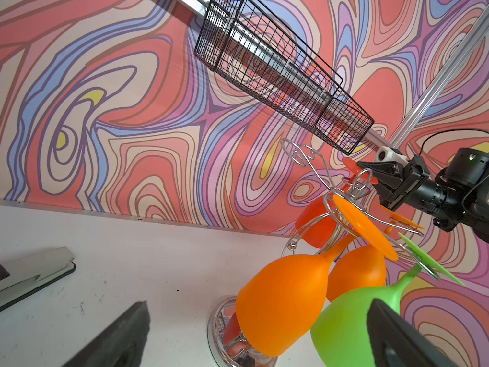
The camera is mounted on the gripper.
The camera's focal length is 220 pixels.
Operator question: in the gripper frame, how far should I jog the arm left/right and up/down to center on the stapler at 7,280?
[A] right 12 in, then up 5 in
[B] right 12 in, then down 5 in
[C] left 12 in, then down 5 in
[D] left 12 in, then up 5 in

[C] left 12 in, then down 5 in

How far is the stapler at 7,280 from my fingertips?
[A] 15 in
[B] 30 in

[A] 15 in

